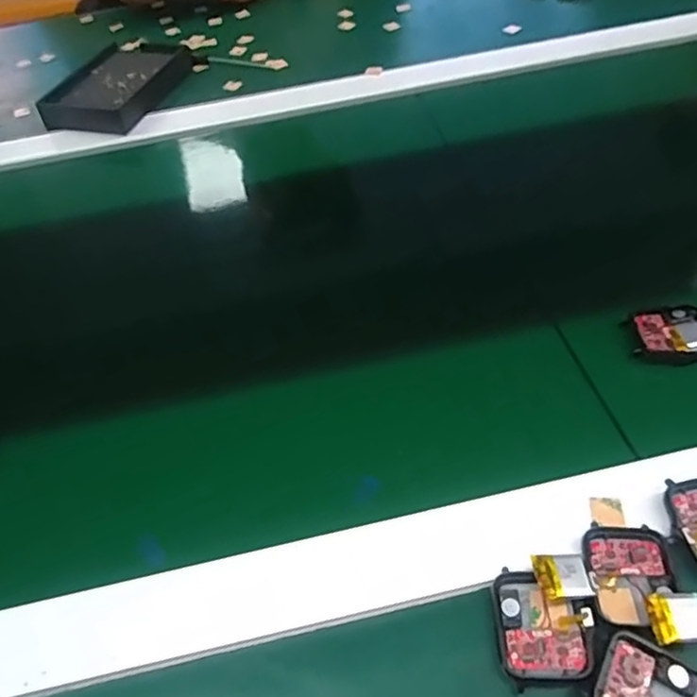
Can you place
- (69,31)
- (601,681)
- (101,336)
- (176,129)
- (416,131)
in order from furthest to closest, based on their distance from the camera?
(416,131), (101,336), (69,31), (176,129), (601,681)

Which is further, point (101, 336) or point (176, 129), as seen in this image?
point (101, 336)

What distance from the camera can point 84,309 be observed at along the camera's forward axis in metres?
1.058

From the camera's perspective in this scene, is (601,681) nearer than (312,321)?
Yes

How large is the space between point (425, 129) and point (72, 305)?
70.4 centimetres

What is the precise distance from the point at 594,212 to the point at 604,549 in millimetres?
1087

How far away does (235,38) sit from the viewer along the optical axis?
69.2 cm

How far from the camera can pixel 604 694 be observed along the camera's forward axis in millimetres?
240

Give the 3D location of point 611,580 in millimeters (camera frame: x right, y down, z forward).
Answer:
(113, 100, 271)

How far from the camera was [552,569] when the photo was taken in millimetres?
266

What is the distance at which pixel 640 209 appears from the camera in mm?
1217

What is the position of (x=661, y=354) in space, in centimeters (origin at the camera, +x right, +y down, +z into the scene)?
(17.6, 0.3, 35.4)

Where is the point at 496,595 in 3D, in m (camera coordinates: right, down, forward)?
(0.063, 0.106, 0.269)

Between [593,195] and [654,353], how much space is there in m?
0.961

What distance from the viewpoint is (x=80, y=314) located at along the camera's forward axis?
1.051 m

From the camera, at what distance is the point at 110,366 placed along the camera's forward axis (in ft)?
3.572

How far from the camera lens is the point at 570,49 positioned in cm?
59.8

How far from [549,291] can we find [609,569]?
0.895 m

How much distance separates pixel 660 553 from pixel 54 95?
2.024 ft

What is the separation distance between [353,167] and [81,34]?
1.695ft

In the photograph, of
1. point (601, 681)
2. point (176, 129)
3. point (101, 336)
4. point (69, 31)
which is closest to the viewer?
point (601, 681)

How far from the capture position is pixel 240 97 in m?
0.583

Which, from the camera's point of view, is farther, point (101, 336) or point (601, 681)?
point (101, 336)
